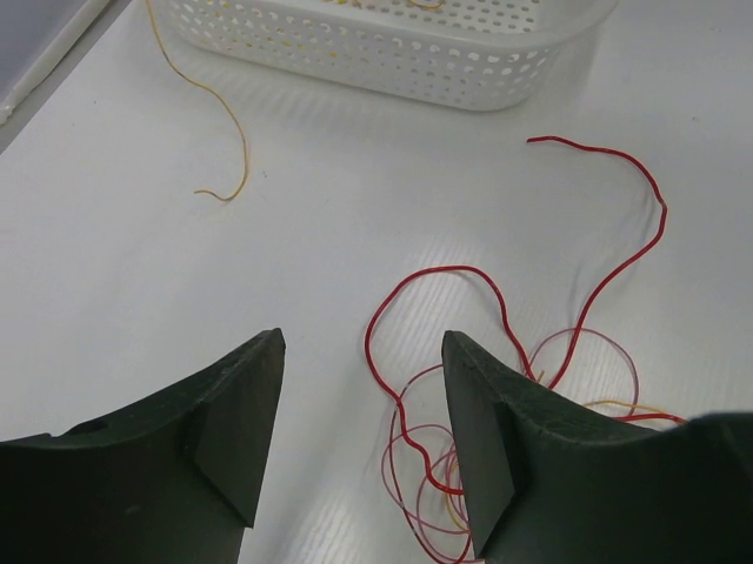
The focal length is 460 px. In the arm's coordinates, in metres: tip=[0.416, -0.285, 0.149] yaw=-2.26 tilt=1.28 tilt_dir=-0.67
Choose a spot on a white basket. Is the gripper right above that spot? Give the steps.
White basket: at (468, 53)
Spot straight below the gripper: (383, 400)
Error right in the image ≈ 0.056 m
Error up in the image ≈ 0.186 m
Image right, in the arm's axes = (cos(yaw), sin(yaw)) = (cos(-2.26), sin(-2.26)) = (-0.636, -0.772)
Image up, in the arm's axes = (-sin(yaw), cos(yaw)) = (0.772, -0.636)
Move = error right × image right + error up × image up = 0.056 × (-0.636, -0.772) + 0.186 × (0.772, -0.636) = (0.108, -0.162) m
Target = tip + move = (0.416, -0.285) + (0.108, -0.162) = (0.524, -0.447) m
Distance to move = √(0.108² + (-0.162)²) = 0.195 m
Lined up (within 0.02 m)? 0.195 ≥ 0.02, so no
